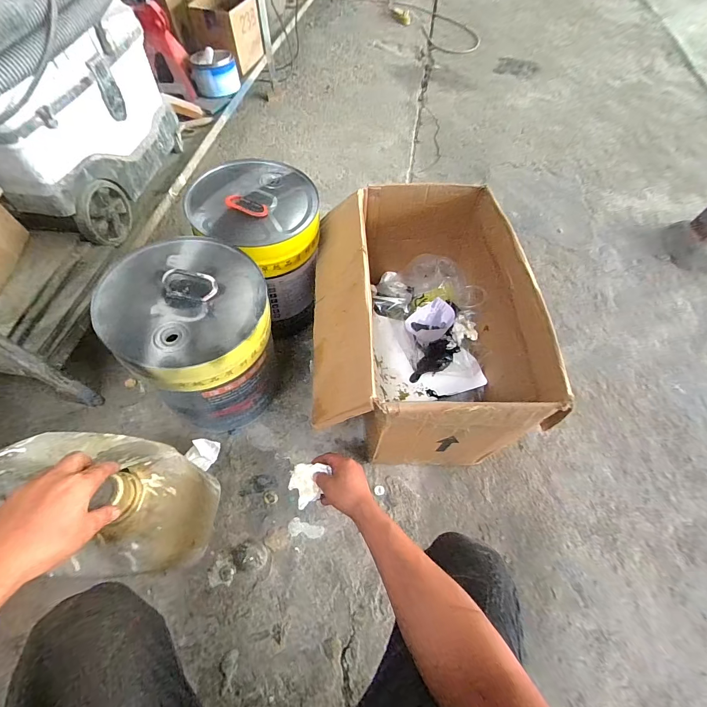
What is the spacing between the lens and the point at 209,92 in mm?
1225

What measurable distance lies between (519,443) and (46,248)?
3.974 ft

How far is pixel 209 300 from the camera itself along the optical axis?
22.59 inches

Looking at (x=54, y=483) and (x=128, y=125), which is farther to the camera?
(x=128, y=125)

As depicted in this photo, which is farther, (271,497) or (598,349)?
(598,349)

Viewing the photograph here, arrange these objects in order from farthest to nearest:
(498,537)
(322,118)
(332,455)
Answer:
(322,118), (498,537), (332,455)

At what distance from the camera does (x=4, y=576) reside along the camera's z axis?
0.266 meters

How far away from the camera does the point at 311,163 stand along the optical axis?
4.406 ft

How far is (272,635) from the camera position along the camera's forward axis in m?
0.637

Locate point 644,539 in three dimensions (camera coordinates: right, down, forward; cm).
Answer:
(63.8, 40.8, 75.7)

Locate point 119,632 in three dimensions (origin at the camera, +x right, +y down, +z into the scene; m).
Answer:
(-0.261, 0.311, 0.385)

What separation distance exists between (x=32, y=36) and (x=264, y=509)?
942mm

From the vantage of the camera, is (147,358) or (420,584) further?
(147,358)

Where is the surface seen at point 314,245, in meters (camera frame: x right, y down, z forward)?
(-0.085, -0.235, 0.748)

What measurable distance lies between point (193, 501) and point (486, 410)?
0.485 m

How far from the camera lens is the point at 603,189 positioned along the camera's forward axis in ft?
4.344

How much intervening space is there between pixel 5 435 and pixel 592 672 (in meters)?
1.298

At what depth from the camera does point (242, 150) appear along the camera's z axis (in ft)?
4.390

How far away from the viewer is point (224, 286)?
591mm

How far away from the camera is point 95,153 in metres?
0.772

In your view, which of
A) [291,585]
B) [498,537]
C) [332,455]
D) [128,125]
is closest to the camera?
[332,455]

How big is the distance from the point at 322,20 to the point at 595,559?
9.233 ft

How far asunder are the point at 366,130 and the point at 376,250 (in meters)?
0.866
